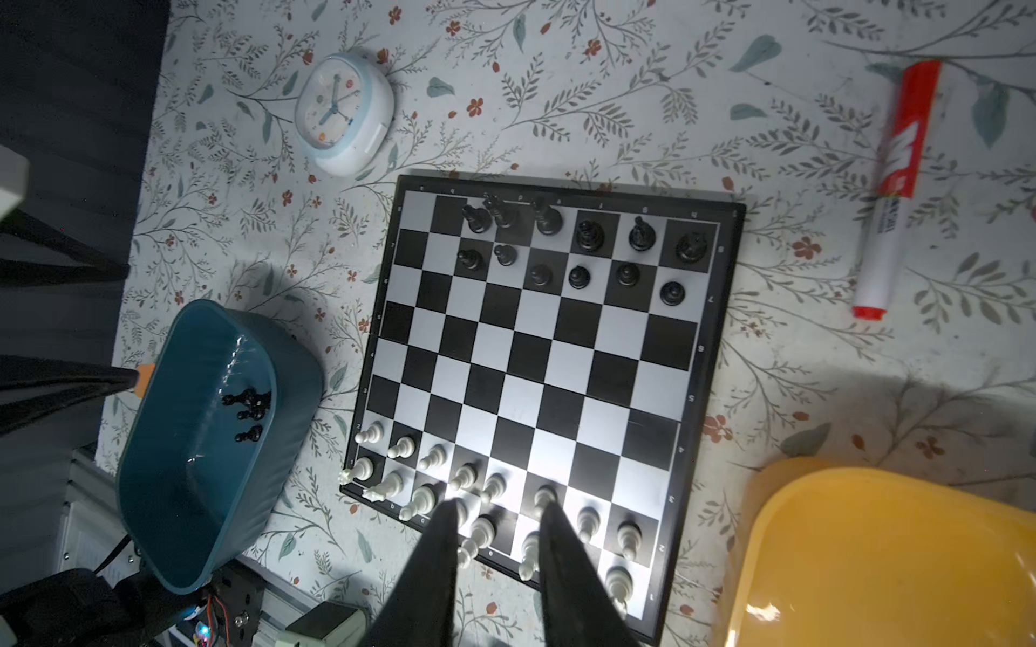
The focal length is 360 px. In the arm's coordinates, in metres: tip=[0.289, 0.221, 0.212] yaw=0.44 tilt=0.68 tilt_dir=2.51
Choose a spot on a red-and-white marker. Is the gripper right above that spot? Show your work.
Red-and-white marker: at (897, 185)
Where the gripper would land: (588, 417)
Offset right in the image ≈ 0.184 m
Offset up in the image ≈ 0.135 m
Image right, in the arm's axes = (cos(yaw), sin(yaw)) = (cos(0.44), sin(0.44)) = (0.905, 0.426)
Image up, in the arm's axes = (-sin(yaw), cos(yaw)) = (-0.426, 0.905)
Move = offset right × image right + offset up × image up = 0.184 × (0.905, 0.426) + 0.135 × (-0.426, 0.905) = (0.109, 0.201) m
Goal = tip + move = (0.289, 0.221) + (0.109, 0.201) = (0.398, 0.422) m
Distance to move = √(0.109² + 0.201²) = 0.229 m
Lined up (within 0.02 m)? 0.229 ≥ 0.02, so no
